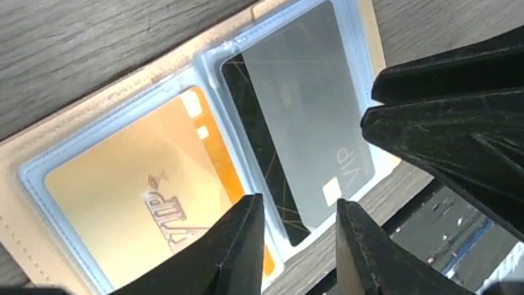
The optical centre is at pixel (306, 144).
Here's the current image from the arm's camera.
Query: Describe the gold credit card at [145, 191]'s position with the gripper's fingertips as the reference point: three values x, y, z in inches, camera axes x right, y down, z forward.
Result: (-1.9, -0.1, 0.6)
